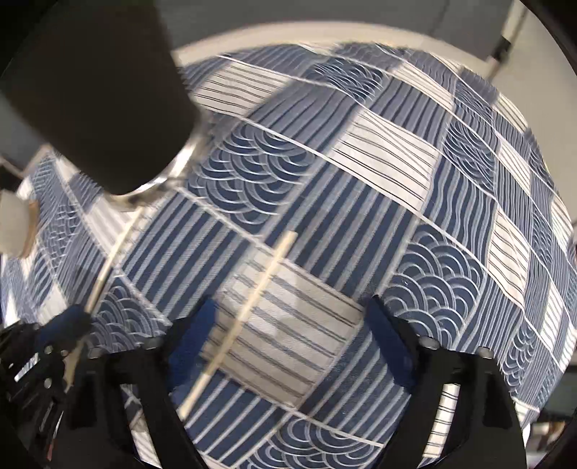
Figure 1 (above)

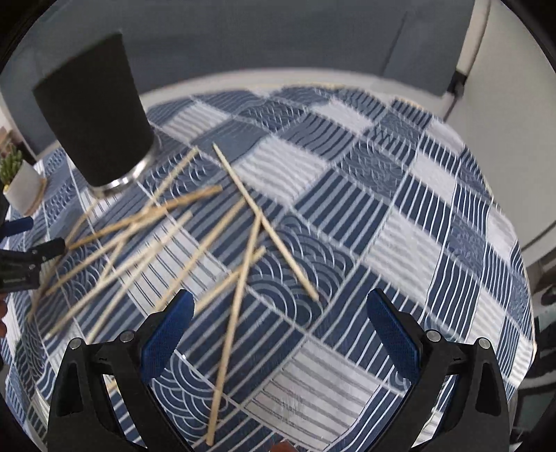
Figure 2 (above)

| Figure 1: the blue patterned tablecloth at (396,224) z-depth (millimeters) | 131 |
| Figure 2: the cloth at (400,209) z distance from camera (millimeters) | 192 |
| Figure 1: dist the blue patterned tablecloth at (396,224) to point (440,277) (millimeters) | 48 |
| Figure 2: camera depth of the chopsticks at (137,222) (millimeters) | 173 |
